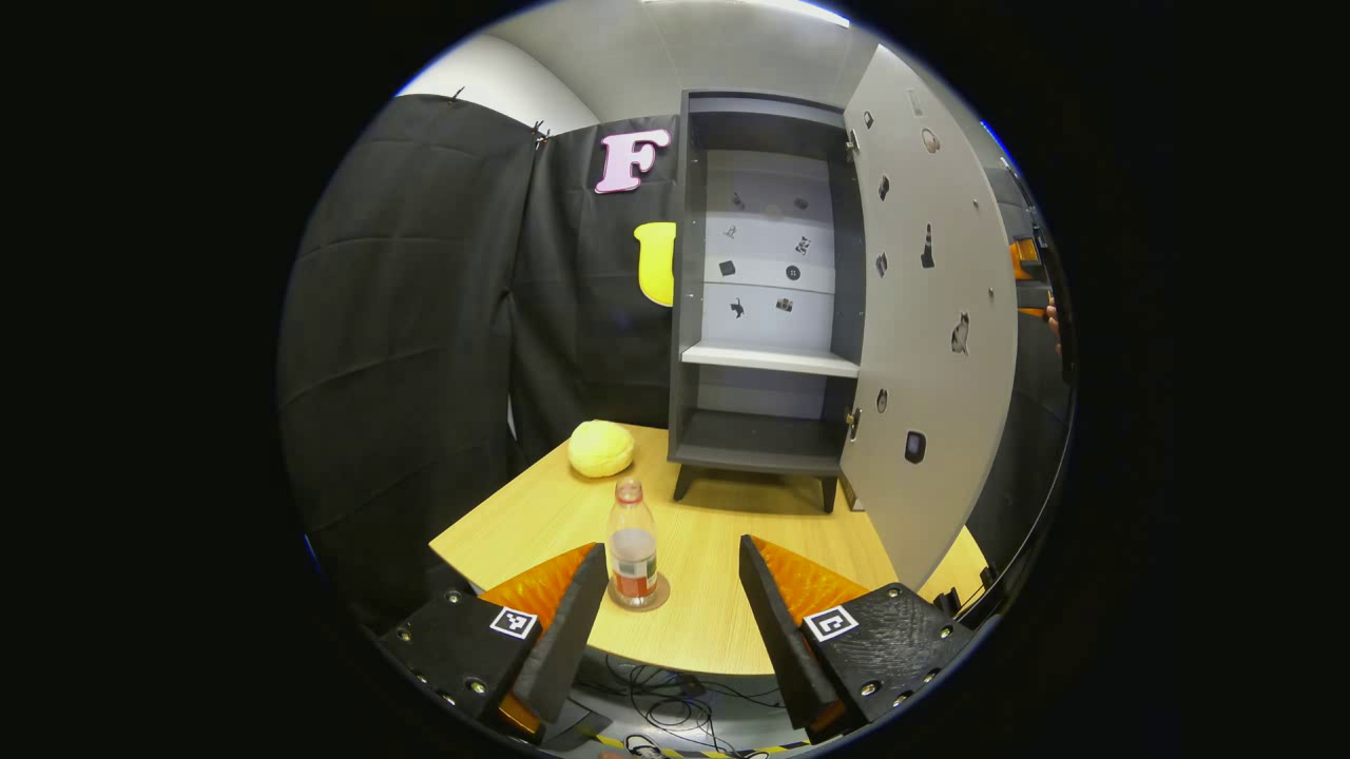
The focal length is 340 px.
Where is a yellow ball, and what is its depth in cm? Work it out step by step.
Position in the image: (602, 441)
Edge pixels: (568, 443), (632, 456)
Apparent size = √((632 − 568)² + (456 − 443)²) = 65 px
Actual size ≈ 15.7 cm
Distance from the camera = focal length × actual size ÷ apparent size = 340 × 15.7 ÷ 65 = 82.1 cm
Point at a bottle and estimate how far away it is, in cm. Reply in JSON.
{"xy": [630, 546], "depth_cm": 37.4}
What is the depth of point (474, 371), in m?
1.100
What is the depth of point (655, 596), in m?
0.418
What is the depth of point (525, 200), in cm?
108.7
